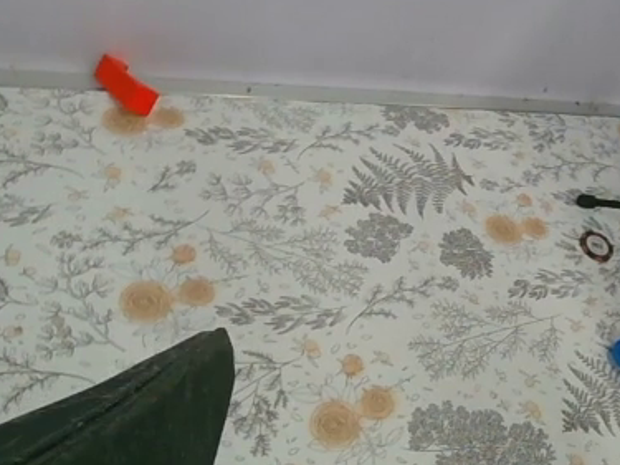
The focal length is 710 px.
Roughly how far is pixel 220,316 from pixel 533,459 in the actual scene?

Roughly 28.8 centimetres in a straight line.

How far is pixel 510,460 from where the picture was taken?

It's about 57.0 centimetres away.

With pixel 339,379 as zero, what's the depth of pixel 458,5?

It's 16.8 centimetres deeper.

Which sits closer to the camera, pixel 220,316 or pixel 442,123, in this frame?

The closer one is pixel 220,316.

Compare the depth of pixel 533,459 and pixel 526,58. Which is farther?

It would be pixel 526,58.

